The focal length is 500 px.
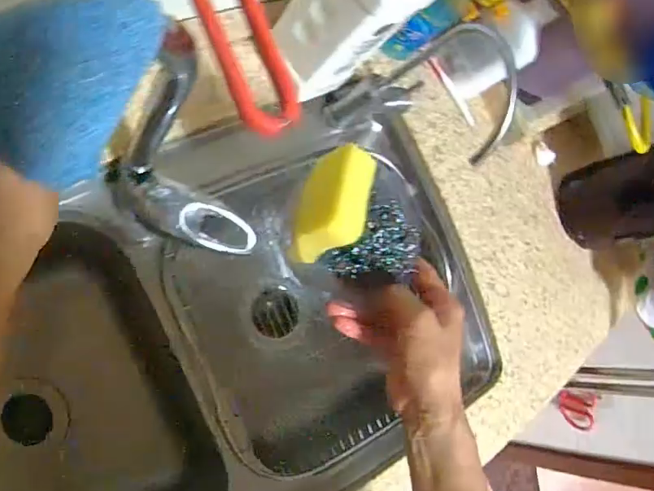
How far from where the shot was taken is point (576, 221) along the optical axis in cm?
73.7

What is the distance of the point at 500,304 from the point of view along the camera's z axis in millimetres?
629

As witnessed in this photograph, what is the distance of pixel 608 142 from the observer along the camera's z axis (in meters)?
0.78

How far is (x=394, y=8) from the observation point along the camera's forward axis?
15.27 inches

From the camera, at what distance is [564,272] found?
706 mm

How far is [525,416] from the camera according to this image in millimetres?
629

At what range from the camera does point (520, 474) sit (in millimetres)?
1593

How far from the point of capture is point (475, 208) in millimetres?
636

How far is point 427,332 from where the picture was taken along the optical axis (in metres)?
0.37

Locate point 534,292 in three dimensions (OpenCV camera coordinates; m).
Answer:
(0.298, 0.055, 0.664)
